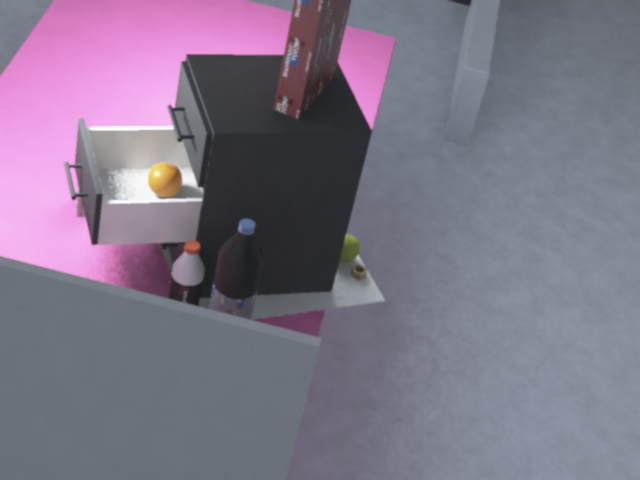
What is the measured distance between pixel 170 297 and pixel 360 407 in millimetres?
1027

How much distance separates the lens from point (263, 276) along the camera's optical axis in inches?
113.54

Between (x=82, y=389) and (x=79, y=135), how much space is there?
0.778 meters

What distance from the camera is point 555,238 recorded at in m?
4.387

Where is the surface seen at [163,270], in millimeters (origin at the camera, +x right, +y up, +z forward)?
(-335, -65, 2924)

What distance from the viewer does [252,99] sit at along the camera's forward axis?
106.89 inches

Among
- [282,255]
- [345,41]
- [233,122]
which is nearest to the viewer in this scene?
[233,122]

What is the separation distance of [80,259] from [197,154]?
0.405m

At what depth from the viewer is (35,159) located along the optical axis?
313.9cm

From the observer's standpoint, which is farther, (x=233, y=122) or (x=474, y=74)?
(x=474, y=74)

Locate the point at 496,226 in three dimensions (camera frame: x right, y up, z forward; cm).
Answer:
(56.6, 4.3, 437.9)

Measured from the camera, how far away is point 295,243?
284.6cm

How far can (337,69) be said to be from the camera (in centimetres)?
286.0

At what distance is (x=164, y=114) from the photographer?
3.371 m

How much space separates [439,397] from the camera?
372.8 cm

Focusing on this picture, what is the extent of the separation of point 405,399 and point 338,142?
1.196 metres

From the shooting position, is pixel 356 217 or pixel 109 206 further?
pixel 356 217

